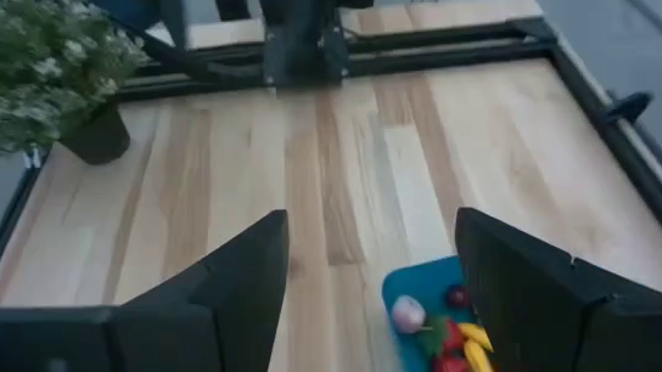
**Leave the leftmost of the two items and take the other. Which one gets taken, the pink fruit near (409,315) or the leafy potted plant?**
The pink fruit

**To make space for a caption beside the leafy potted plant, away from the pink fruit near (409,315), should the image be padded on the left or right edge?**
Left

